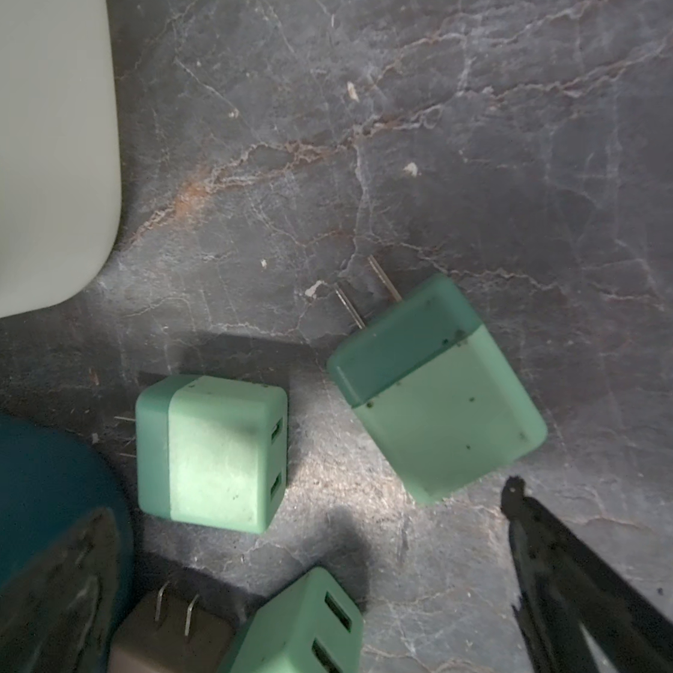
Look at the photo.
Should a person facing the camera turn right to look at the mint green plug near [211, 425]? -> yes
Should the camera pan right to bring the mint green plug near [211, 425] to the centre of the shot? -> no
